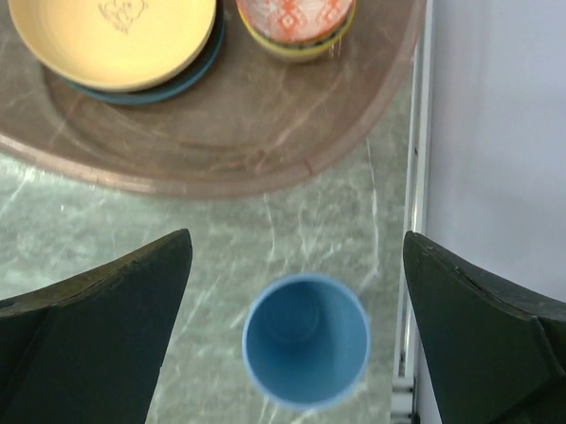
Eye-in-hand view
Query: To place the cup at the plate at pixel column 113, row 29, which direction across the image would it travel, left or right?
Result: Left.
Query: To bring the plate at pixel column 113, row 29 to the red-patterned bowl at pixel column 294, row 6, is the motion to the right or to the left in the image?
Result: Right.
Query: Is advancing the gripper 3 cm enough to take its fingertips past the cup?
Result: No.
